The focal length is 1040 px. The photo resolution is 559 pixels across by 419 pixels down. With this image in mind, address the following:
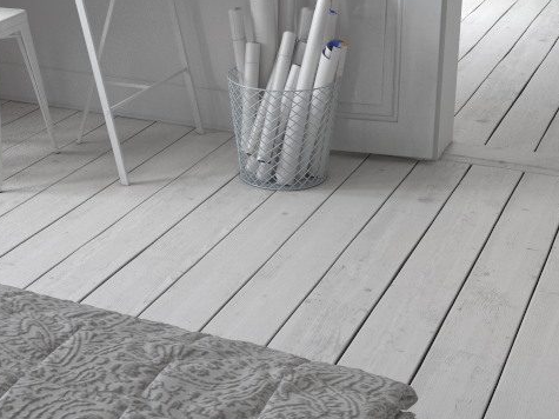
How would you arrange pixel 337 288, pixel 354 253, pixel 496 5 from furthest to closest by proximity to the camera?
pixel 496 5
pixel 354 253
pixel 337 288

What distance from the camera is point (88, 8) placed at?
3979 millimetres

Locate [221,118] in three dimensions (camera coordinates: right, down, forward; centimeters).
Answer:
(-22, -35, 393)

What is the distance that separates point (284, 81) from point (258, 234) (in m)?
0.58

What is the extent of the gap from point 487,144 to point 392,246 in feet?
3.21

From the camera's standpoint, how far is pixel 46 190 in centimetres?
337

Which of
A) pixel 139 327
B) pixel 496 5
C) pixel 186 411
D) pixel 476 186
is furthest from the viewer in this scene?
pixel 496 5

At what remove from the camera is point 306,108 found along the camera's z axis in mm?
3331

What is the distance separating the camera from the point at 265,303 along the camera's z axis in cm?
270

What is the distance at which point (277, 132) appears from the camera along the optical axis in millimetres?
3380

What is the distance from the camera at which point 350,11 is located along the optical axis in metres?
3.47

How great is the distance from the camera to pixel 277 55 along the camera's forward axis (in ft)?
11.3

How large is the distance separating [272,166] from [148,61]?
83 centimetres

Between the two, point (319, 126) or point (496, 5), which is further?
point (496, 5)

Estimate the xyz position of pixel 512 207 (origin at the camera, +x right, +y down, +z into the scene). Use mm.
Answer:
(718, -8, 3291)

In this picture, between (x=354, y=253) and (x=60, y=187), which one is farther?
(x=60, y=187)

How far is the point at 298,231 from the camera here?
3.10 metres

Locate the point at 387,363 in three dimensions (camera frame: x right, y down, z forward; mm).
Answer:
(247, 351, 2447)

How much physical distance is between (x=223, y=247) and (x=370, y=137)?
0.87m

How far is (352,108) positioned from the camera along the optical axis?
3.61 meters

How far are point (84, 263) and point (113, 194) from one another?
1.64 feet

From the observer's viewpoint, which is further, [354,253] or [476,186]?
[476,186]

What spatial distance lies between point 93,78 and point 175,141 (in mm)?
392
